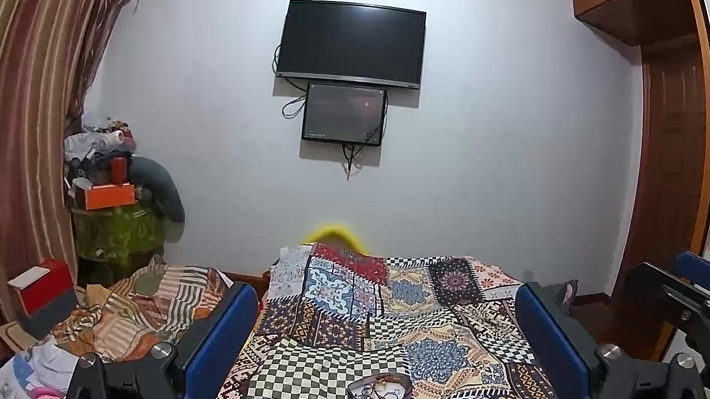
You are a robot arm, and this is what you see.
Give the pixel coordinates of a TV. column 350, row 44
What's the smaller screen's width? Approximately 0.40 m.
